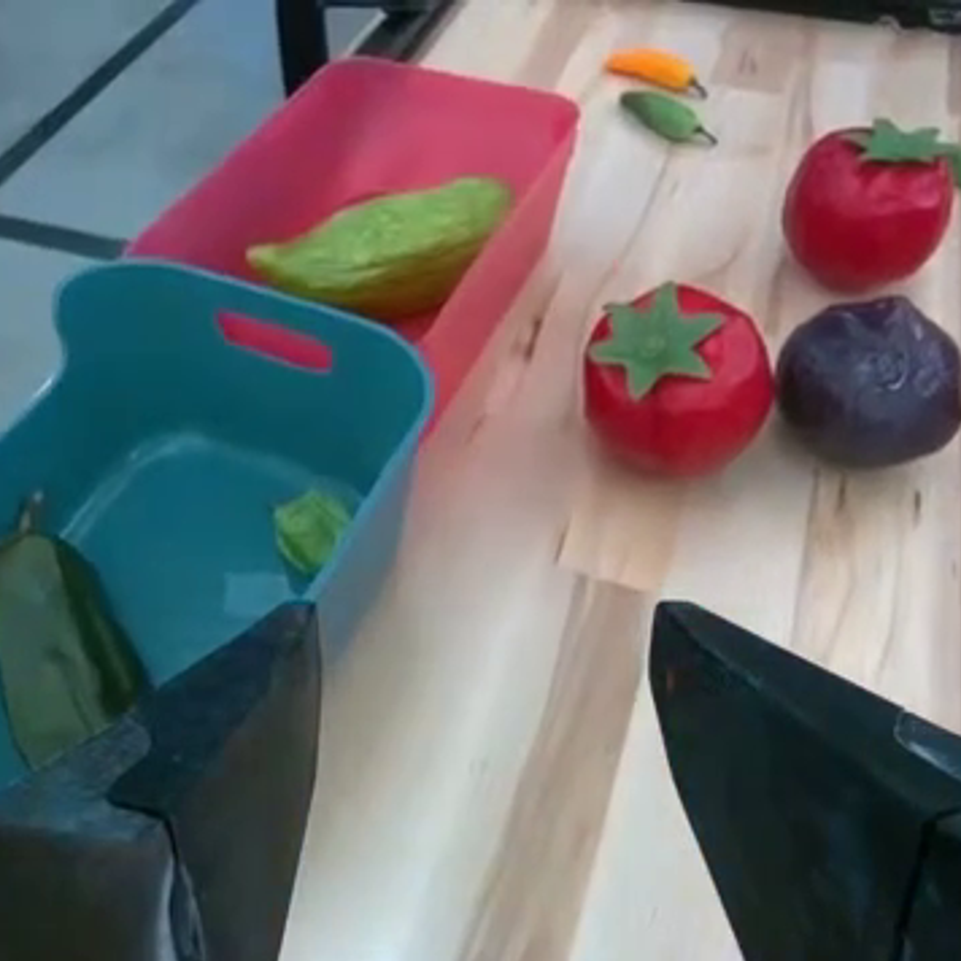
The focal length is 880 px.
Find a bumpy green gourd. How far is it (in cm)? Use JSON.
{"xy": [381, 260], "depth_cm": 36.4}
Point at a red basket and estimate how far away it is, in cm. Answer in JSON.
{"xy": [392, 125], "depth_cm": 43.0}
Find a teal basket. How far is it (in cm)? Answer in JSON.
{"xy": [184, 430], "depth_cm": 34.6}
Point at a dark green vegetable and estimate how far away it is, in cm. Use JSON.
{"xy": [68, 670], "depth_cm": 25.7}
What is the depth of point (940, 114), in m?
0.491
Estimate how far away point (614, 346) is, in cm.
30.2
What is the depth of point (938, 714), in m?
0.274
